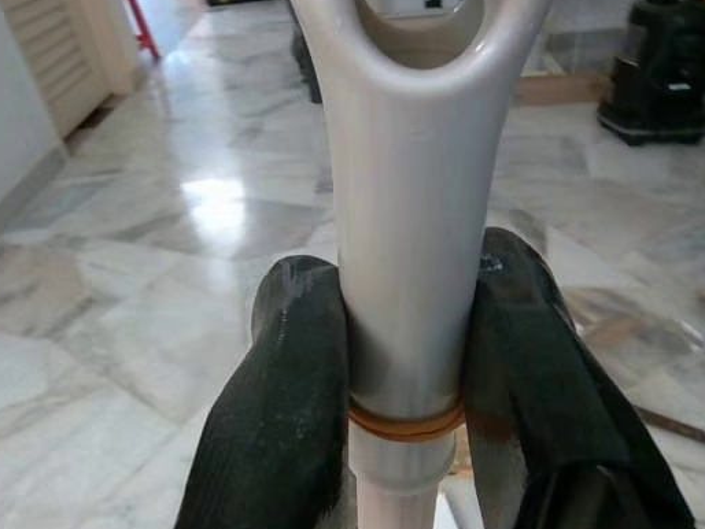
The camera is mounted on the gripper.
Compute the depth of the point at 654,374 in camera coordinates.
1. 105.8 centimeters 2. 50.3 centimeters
1. 105.8 centimeters

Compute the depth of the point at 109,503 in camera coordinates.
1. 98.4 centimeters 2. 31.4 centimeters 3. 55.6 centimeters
1. 98.4 centimeters

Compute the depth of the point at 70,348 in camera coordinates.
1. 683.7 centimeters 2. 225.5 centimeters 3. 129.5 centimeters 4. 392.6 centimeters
3. 129.5 centimeters

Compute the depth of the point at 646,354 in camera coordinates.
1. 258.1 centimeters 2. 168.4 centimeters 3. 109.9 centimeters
3. 109.9 centimeters

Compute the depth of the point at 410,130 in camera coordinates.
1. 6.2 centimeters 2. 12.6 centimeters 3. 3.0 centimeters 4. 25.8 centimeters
1. 6.2 centimeters

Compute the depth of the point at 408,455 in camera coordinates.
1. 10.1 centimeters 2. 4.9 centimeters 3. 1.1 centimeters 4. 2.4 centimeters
1. 10.1 centimeters

